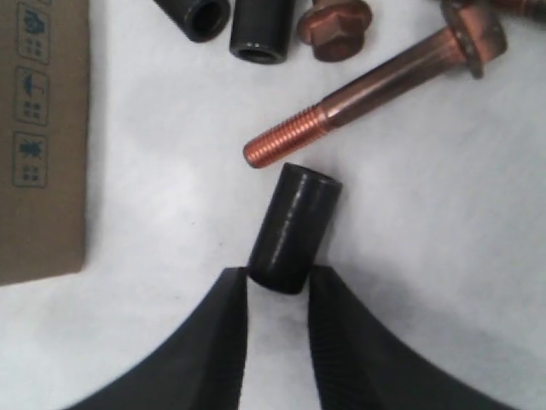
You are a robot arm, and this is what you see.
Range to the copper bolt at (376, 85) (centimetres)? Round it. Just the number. 12
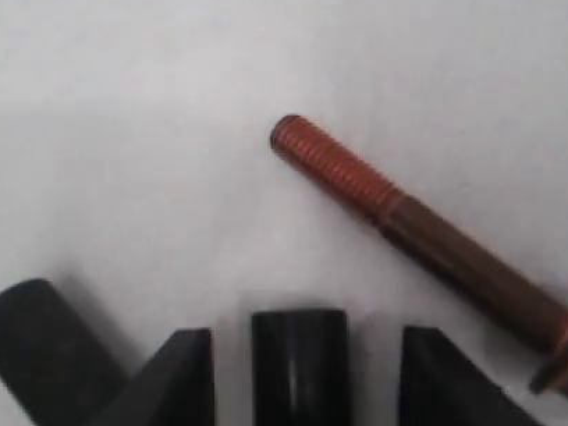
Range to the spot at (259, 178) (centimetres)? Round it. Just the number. 15
